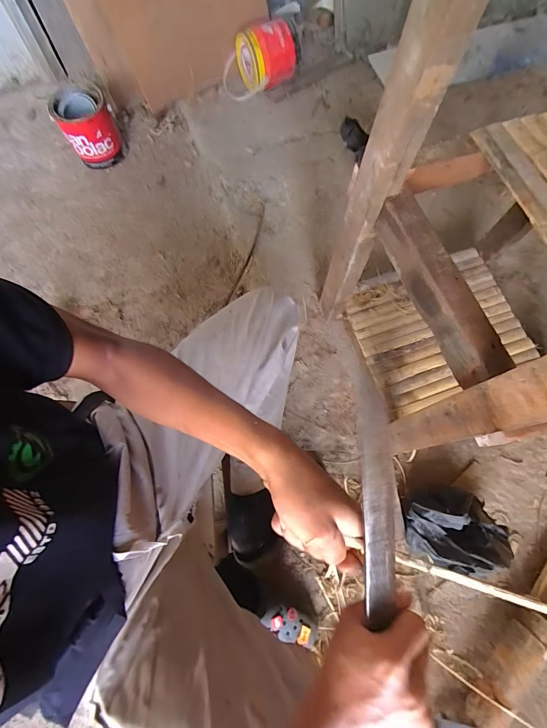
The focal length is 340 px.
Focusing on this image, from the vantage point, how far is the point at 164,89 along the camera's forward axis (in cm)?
114.8

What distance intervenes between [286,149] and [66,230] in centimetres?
70.8

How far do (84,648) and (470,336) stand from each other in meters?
0.558

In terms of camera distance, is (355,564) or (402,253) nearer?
(355,564)

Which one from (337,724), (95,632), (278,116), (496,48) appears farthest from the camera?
(496,48)

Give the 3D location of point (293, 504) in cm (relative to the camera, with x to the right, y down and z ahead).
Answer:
(1.6, 11.5, 27.9)

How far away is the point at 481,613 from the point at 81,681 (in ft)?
2.297

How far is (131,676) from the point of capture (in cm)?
38.5

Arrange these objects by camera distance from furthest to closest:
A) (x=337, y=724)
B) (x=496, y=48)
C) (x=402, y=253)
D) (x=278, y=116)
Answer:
(x=496, y=48) > (x=278, y=116) > (x=402, y=253) > (x=337, y=724)

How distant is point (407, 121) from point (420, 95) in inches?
1.18

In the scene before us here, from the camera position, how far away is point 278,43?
98.5 centimetres

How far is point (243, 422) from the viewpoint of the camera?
1.030ft

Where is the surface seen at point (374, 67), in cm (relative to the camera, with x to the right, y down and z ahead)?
(33.3, -97.7, 112.5)

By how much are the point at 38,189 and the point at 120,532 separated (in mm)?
1151

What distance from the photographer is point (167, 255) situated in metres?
0.986

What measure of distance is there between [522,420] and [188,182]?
1.073 metres

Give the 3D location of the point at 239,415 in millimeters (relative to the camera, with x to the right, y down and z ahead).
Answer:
(-32, 48, 321)

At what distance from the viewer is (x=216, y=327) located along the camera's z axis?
59.4 cm

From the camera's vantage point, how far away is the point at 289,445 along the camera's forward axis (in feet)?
1.001

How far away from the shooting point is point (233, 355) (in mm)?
587

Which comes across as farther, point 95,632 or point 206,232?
point 206,232

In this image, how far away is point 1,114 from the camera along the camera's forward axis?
1.180 meters
